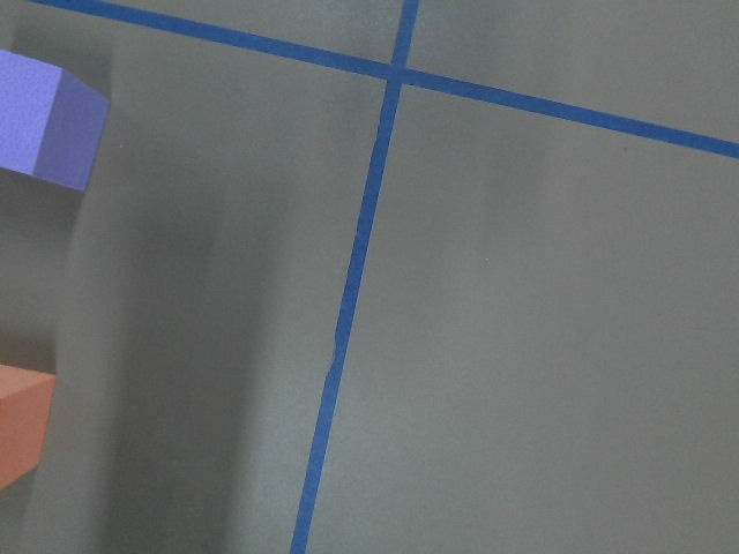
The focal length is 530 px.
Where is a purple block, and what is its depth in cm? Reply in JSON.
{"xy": [52, 114], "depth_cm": 28.8}
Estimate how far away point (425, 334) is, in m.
0.361
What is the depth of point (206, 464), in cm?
35.5
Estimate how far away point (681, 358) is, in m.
0.371
